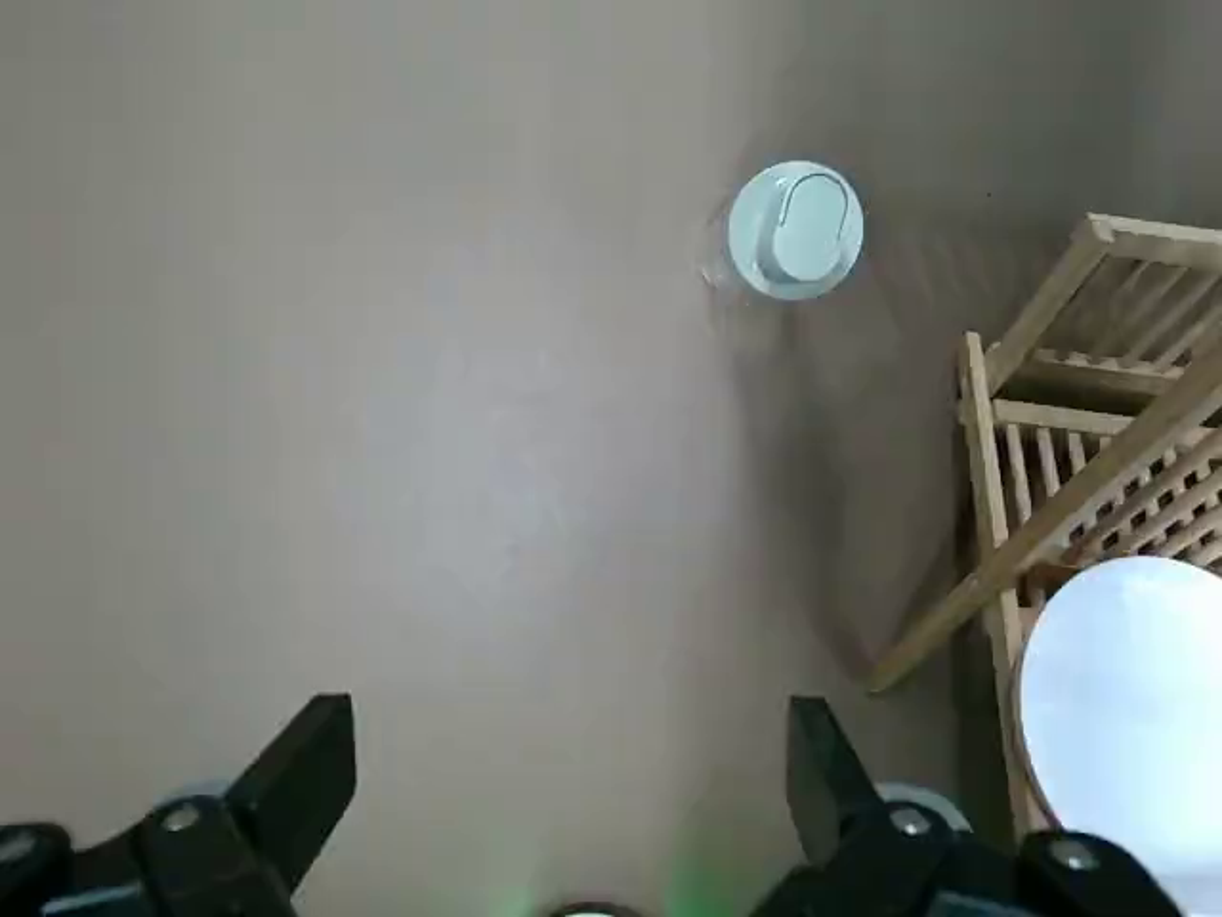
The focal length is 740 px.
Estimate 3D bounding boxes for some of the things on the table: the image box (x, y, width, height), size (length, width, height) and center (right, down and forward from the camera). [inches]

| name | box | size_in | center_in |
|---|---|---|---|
| clear bottle | [699, 160, 164, 146] | [2.2, 2.1, 9.9] | [3.3, -4.8, 17.0] |

